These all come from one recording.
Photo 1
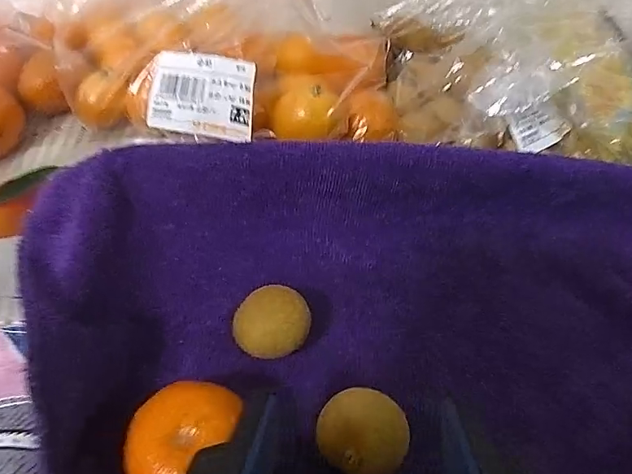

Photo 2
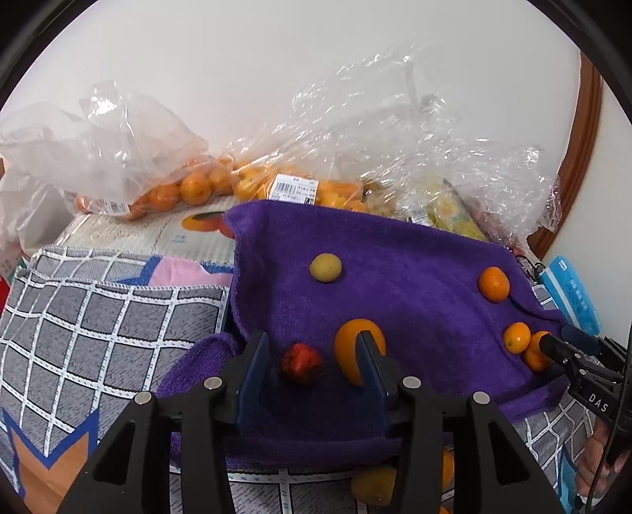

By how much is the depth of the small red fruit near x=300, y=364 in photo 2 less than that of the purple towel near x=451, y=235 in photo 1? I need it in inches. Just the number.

3.0

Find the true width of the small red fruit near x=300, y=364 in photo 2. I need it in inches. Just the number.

0.9

